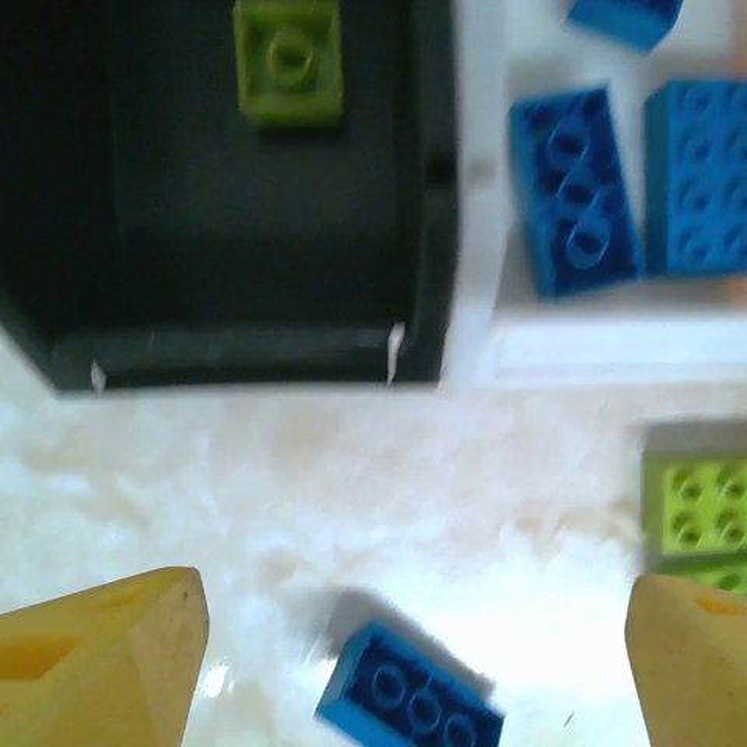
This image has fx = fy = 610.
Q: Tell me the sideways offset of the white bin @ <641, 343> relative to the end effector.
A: 6.8 centimetres right
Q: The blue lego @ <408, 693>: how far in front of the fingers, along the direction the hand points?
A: 7.8 centimetres
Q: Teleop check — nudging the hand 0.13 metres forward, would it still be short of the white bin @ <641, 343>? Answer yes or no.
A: no
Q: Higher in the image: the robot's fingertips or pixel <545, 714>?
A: the robot's fingertips
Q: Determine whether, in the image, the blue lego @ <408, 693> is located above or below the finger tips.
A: below
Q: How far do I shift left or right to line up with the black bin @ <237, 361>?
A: 5.4 centimetres left
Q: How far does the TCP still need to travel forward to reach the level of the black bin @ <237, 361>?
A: 9.6 centimetres
